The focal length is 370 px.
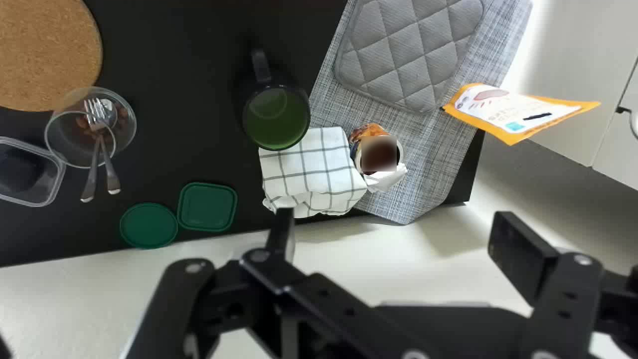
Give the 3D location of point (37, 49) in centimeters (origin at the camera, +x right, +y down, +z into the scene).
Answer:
(-35.0, -16.2, 45.2)

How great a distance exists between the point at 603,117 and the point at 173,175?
2.455 ft

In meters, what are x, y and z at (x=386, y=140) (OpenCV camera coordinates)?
(0.104, -0.064, 0.584)

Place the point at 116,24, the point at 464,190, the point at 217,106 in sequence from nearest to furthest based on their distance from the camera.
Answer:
1. the point at 116,24
2. the point at 217,106
3. the point at 464,190

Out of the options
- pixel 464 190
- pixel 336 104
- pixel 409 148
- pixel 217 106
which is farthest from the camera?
pixel 464 190

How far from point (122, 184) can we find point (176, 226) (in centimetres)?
11.0

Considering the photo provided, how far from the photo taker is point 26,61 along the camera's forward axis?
45.4 centimetres

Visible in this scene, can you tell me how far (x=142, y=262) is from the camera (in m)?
0.606

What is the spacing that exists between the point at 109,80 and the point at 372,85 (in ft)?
1.247

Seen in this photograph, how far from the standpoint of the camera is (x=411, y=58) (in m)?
0.582

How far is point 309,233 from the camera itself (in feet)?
2.202

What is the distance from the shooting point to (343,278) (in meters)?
0.590

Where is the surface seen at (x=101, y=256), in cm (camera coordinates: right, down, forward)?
(-36.4, 12.6, 60.7)

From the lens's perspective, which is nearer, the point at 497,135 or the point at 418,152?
the point at 497,135

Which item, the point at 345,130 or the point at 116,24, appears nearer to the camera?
the point at 116,24

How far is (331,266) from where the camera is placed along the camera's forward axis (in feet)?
2.007

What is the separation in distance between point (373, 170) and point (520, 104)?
233mm

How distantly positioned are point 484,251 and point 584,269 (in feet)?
1.996

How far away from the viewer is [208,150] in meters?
0.578

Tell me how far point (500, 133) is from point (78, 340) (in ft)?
2.063

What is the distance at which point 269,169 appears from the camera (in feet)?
1.922

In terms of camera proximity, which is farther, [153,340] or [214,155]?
[214,155]

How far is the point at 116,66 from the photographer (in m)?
0.492
